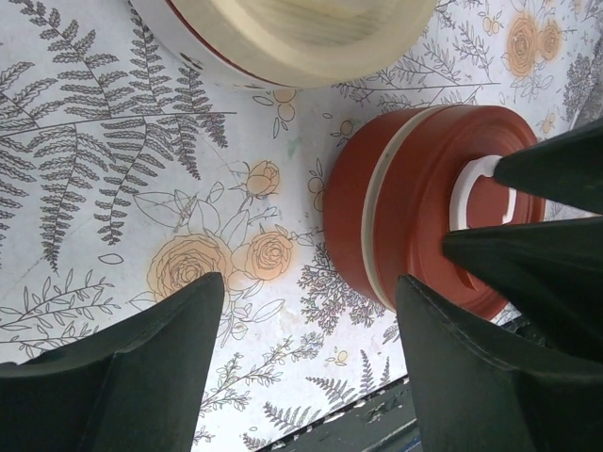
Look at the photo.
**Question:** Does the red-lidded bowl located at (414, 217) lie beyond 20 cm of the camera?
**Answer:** nope

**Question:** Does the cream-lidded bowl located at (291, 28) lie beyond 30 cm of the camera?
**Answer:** nope

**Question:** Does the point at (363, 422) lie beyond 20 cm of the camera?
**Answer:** yep

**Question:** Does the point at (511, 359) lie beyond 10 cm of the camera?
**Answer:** nope

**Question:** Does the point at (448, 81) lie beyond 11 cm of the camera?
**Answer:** yep

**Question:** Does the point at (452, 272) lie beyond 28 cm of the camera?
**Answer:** nope

